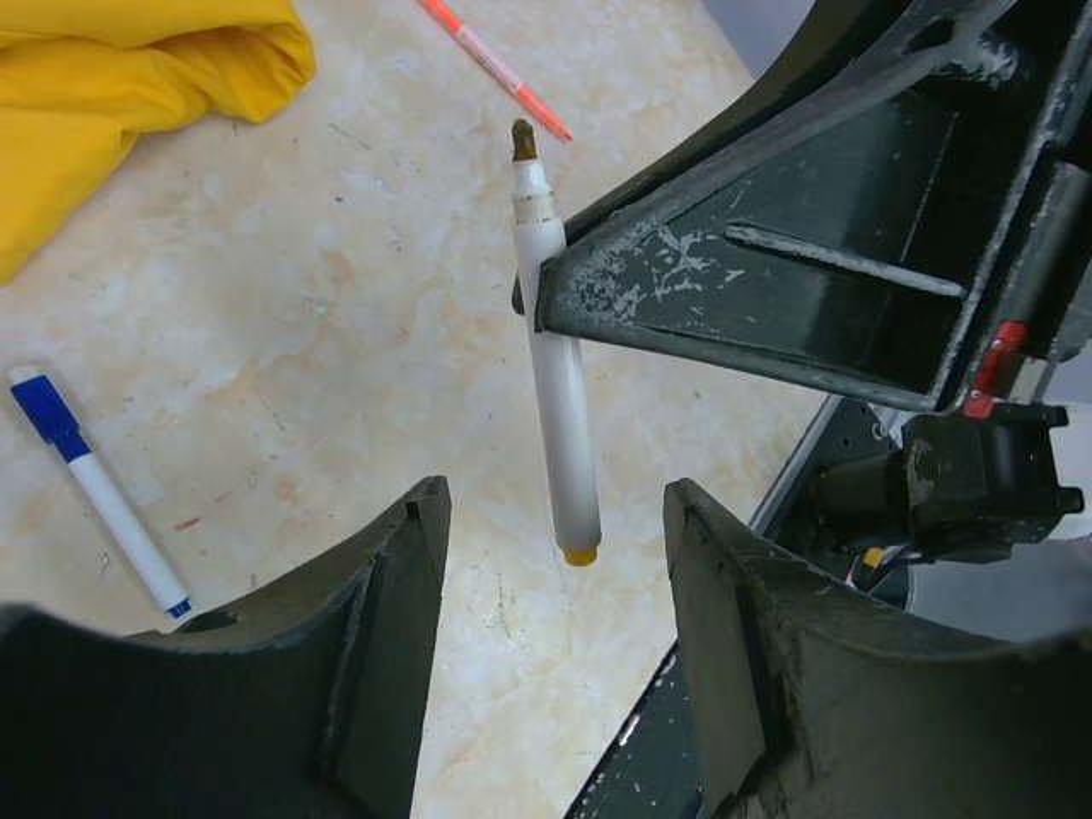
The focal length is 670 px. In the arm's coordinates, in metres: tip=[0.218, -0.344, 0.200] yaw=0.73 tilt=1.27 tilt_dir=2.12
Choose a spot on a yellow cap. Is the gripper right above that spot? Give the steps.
Yellow cap: at (577, 558)
Spot straight below the gripper: (357, 576)
Offset right in the image ≈ -0.003 m
Offset up in the image ≈ -0.015 m, ignoring height (the point only appears above the landing spot because of the viewpoint)
Image right, in the arm's axes = (cos(yaw), sin(yaw)) = (cos(0.73), sin(0.73)) = (0.745, 0.667)
Image up, in the arm's axes = (-sin(yaw), cos(yaw)) = (-0.667, 0.745)
Move = offset right × image right + offset up × image up = -0.003 × (0.745, 0.667) + (-0.015) × (-0.667, 0.745) = (0.008, -0.013) m
Target = tip + move = (0.218, -0.344) + (0.008, -0.013) = (0.226, -0.357) m
Length of the move = √(0.008² + (-0.013)²) = 0.015 m
Lined up (within 0.02 m)? 0.015 < 0.02, so yes
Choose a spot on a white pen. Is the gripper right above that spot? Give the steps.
White pen: at (540, 229)
Spot straight below the gripper: (357, 576)
Offset right in the image ≈ -0.030 m, ignoring height (the point only appears right of the landing spot because of the viewpoint)
Offset up in the image ≈ 0.032 m
Image right, in the arm's axes = (cos(yaw), sin(yaw)) = (cos(0.73), sin(0.73)) = (0.745, 0.667)
Image up, in the arm's axes = (-sin(yaw), cos(yaw)) = (-0.667, 0.745)
Move = offset right × image right + offset up × image up = -0.030 × (0.745, 0.667) + 0.032 × (-0.667, 0.745) = (-0.044, 0.004) m
Target = tip + move = (0.218, -0.344) + (-0.044, 0.004) = (0.174, -0.340) m
Length of the move = √((-0.044)² + 0.004²) = 0.044 m
Lined up (within 0.02 m)? 0.044 ≥ 0.02, so no
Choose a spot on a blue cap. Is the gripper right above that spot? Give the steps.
Blue cap: at (36, 393)
Spot straight below the gripper: (357, 576)
Offset right in the image ≈ -0.130 m
Offset up in the image ≈ 0.056 m
Image right, in the arm's axes = (cos(yaw), sin(yaw)) = (cos(0.73), sin(0.73)) = (0.745, 0.667)
Image up, in the arm's axes = (-sin(yaw), cos(yaw)) = (-0.667, 0.745)
Move = offset right × image right + offset up × image up = -0.130 × (0.745, 0.667) + 0.056 × (-0.667, 0.745) = (-0.134, -0.045) m
Target = tip + move = (0.218, -0.344) + (-0.134, -0.045) = (0.084, -0.389) m
Length of the move = √((-0.134)² + (-0.045)²) = 0.141 m
Lined up (within 0.02 m)? 0.141 ≥ 0.02, so no
